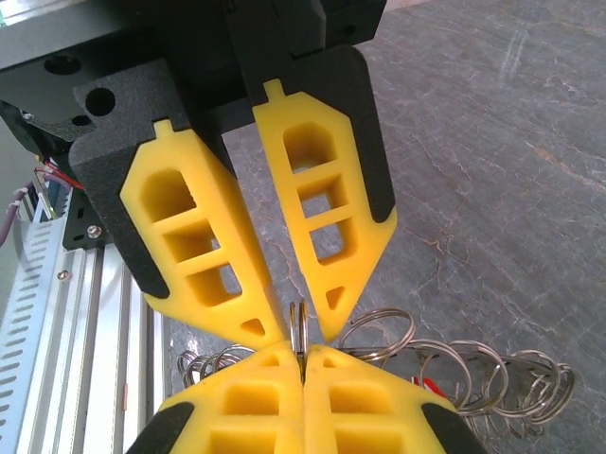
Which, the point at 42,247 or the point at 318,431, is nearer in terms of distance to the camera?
the point at 318,431

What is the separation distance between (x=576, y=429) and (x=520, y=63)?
428mm

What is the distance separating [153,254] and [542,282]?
0.306 m

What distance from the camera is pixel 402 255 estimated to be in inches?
12.75

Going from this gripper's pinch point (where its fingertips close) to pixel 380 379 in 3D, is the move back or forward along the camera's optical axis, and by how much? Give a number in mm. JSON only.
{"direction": "back", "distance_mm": 22}

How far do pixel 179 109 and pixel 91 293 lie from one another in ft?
1.060

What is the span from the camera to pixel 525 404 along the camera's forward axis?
233 millimetres

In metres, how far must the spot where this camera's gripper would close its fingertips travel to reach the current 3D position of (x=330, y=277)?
0.022

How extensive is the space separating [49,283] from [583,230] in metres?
0.489

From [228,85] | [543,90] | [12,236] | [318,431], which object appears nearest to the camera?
[318,431]

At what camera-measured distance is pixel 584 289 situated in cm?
28.5

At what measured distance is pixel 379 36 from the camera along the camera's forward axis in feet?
1.836

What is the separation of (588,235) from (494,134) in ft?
0.471

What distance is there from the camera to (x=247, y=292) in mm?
92

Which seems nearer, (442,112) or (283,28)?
(283,28)

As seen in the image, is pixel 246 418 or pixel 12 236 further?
pixel 12 236

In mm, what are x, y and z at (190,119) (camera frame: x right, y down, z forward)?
(-27, -24, 85)

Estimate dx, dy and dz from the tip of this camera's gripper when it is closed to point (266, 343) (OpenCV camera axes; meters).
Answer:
(-0.011, -0.004, 0.002)

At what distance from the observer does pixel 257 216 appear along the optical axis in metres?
0.371

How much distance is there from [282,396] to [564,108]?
481 millimetres

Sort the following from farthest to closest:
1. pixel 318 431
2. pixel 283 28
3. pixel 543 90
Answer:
pixel 543 90 > pixel 283 28 > pixel 318 431

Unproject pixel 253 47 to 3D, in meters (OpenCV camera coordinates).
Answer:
(-0.011, -0.038, 0.079)

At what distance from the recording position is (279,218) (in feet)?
1.200

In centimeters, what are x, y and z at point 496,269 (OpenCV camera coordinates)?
(15.7, 3.7, 30.4)

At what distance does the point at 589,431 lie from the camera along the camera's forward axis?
23.0 centimetres

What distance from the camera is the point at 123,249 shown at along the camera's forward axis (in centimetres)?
8.6

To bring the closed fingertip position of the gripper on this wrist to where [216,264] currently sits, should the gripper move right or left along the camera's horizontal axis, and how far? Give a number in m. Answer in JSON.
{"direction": "left", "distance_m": 0.022}
